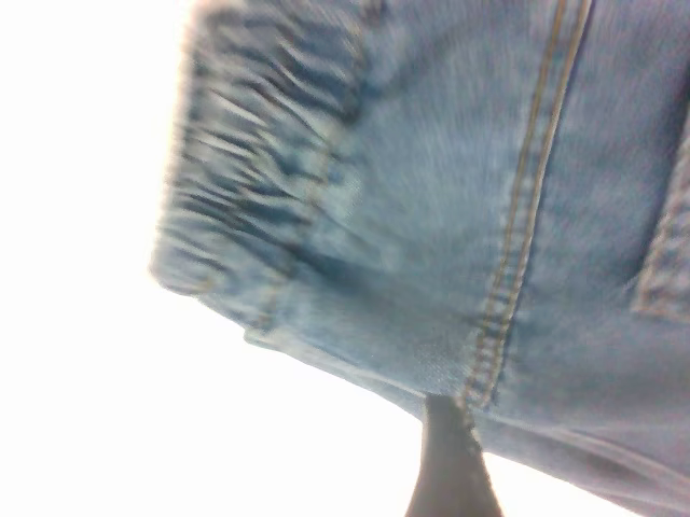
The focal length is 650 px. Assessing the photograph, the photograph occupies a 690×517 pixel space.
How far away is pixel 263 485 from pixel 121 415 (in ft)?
0.252

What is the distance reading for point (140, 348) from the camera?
311 mm

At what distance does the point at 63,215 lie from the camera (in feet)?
0.996

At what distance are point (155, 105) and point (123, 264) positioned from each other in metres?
0.074

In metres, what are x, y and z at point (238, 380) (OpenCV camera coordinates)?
(-0.047, 0.055, 0.307)

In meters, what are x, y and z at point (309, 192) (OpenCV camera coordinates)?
(-0.012, -0.030, 0.270)

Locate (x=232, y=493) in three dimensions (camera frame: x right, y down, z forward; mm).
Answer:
(-52, 111, 319)

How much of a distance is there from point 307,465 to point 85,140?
0.180 meters

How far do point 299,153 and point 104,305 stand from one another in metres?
0.121

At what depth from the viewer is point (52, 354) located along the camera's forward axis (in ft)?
1.047

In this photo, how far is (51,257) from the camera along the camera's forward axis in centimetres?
30.9

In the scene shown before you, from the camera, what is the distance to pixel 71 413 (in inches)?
12.75

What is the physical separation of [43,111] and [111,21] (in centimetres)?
5.2

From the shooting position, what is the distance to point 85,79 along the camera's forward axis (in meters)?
0.289

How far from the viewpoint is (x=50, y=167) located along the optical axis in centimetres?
30.0

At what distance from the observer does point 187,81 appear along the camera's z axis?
280 mm

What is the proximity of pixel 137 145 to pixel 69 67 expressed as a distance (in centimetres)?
4.4

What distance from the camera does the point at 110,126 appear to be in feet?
0.956
